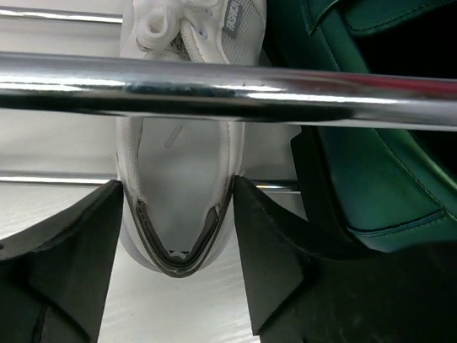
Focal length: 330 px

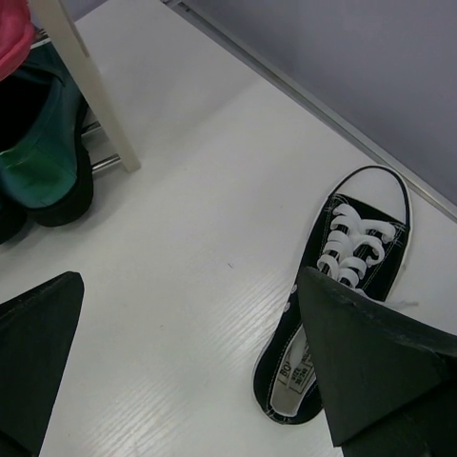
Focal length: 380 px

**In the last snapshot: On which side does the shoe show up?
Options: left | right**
left

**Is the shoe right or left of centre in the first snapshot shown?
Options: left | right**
right

